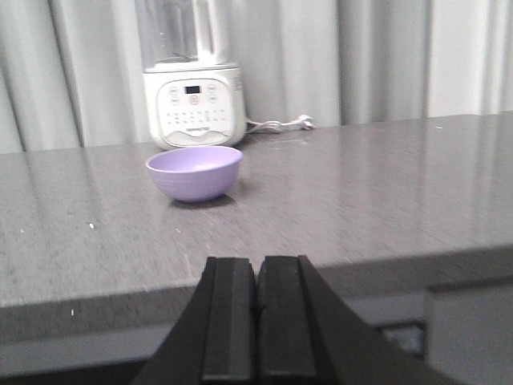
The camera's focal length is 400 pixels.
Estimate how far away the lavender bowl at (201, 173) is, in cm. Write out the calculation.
Physical size ≈ 11.4 cm
Edges: (152, 178), (237, 170)
Size in pixels = √((237 - 152)² + (178 - 170)²) = 85 px
Depth = focal length · physical size / size in pixels = 400 · 11.4 / 85 = 53.6 cm
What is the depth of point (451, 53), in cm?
99.3
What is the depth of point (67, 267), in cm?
40.9
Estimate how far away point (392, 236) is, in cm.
42.7
